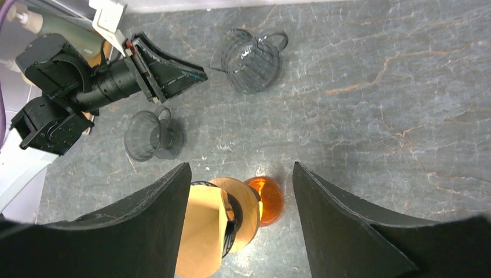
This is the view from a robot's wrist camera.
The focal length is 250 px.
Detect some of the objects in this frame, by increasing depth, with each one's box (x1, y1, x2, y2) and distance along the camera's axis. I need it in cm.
clear pitcher: [210, 28, 288, 94], 42.0 cm
orange cup: [244, 177, 284, 227], 45.5 cm

